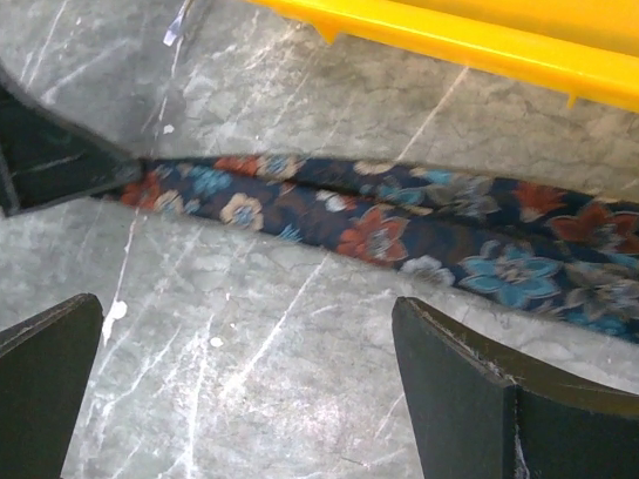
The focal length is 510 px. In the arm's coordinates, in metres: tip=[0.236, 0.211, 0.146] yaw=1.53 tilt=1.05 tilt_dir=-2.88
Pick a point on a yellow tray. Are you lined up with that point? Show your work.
Yellow tray: pixel (627, 33)
Where the gripper would land if it went straight down: (375, 302)
Gap right in the picture ~ 0.119 m
Gap up in the picture ~ 0.120 m
Picture right, in the arm's axes = (cos(yaw), sin(yaw)) = (cos(1.53), sin(1.53)) = (0.041, 0.999)
Picture up, in the arm's axes = (-sin(yaw), cos(yaw)) = (-0.999, 0.041)
Move = gap right * picture right + gap up * picture up = 0.119 * (0.041, 0.999) + 0.120 * (-0.999, 0.041) = (-0.115, 0.124) m
Goal = tip + move = (0.236, 0.211) + (-0.115, 0.124) = (0.121, 0.335) m
Distance to move = sqrt((-0.115)**2 + 0.124**2) = 0.169 m
Lined up (within 0.02 m)? 0.169 >= 0.02, so no
